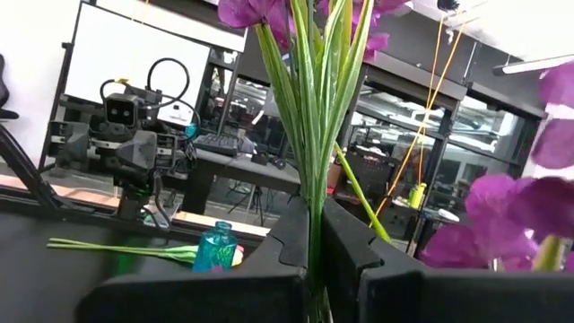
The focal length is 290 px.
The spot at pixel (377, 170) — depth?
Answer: It's roughly 2.360 meters from the lens.
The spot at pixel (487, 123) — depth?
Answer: It's roughly 4.399 meters from the lens.
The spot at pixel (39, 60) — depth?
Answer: It's roughly 2.721 meters from the lens.
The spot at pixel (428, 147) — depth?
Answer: It's roughly 4.084 meters from the lens.
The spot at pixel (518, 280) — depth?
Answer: It's roughly 0.035 meters from the lens.
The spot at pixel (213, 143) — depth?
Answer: It's roughly 1.082 meters from the lens.
